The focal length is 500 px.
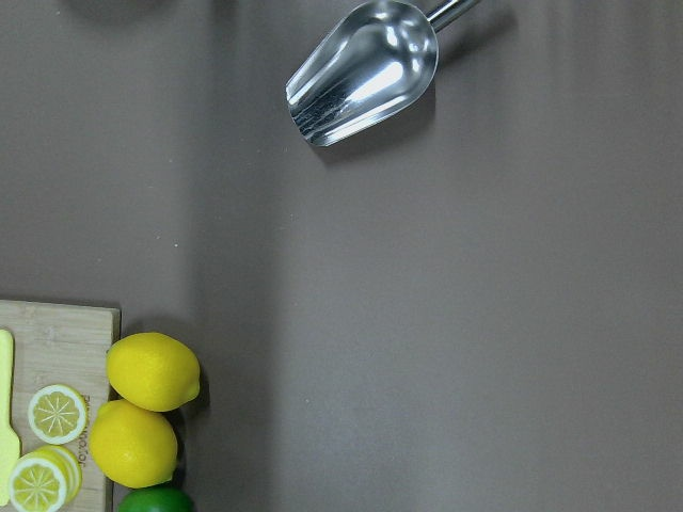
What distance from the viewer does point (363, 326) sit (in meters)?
0.478

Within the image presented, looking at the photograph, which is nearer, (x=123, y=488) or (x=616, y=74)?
(x=616, y=74)

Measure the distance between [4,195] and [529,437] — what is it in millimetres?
575

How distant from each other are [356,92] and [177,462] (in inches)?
15.68

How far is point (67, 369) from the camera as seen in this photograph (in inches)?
19.26

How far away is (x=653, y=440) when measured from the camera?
0.456 m

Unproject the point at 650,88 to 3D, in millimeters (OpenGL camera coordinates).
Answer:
(281, 155, -452)

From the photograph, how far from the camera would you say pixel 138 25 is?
0.495m

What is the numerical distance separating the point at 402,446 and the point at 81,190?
1.338 ft

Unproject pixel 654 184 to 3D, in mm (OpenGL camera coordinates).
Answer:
(285, 67, -453)

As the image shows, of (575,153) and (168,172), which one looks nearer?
(575,153)

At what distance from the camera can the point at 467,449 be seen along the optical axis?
1.543ft

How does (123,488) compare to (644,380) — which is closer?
(644,380)

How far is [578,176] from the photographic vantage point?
459 mm

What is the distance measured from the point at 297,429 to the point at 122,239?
257mm

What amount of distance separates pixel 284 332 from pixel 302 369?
40mm

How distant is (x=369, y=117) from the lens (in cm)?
44.9

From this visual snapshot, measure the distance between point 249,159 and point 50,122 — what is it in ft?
0.692

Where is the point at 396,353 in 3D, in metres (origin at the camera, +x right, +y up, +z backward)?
(0.050, -0.093, -0.475)

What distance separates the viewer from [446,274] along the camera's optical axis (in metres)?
0.470

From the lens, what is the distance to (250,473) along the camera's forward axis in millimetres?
489
